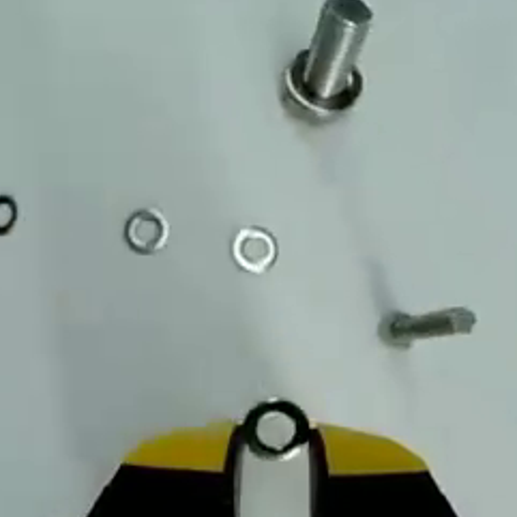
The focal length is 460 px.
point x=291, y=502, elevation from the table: 0cm
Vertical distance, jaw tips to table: 5cm
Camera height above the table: 19cm
